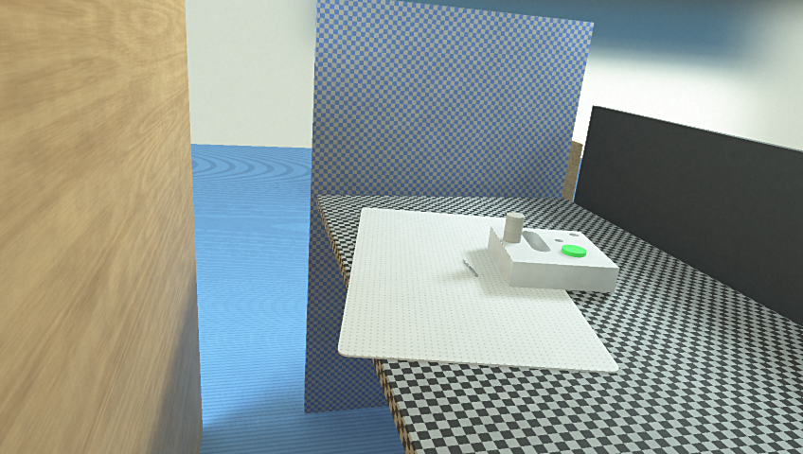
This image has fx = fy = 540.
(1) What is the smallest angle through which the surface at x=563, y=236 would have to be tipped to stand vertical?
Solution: 88 deg
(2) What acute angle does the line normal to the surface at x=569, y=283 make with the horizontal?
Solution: 0 deg
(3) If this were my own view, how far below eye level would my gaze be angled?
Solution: 19 deg
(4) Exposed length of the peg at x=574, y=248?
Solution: 8 millimeters
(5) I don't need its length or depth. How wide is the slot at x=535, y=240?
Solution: 35 millimeters
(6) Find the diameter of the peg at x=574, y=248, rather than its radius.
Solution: 43 millimeters
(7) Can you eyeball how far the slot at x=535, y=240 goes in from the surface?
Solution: 21 millimeters
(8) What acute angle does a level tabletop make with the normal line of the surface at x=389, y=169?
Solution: 0 deg
